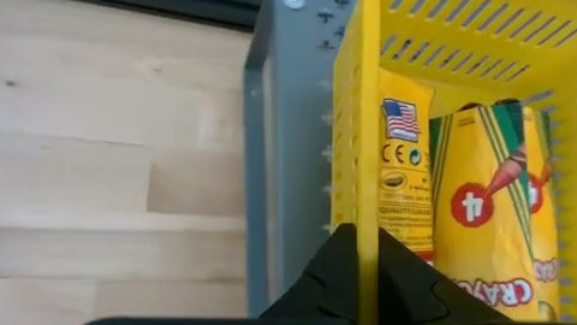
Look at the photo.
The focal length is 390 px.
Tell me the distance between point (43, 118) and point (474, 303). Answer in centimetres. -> about 30.7 cm
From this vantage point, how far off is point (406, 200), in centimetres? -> about 14.3 cm
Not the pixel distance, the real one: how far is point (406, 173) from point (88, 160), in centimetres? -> about 23.6 cm
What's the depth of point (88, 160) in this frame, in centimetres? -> about 28.9 cm
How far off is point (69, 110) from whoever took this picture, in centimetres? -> about 29.2 cm
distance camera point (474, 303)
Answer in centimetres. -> about 6.2 cm
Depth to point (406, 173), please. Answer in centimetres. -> about 14.6 cm
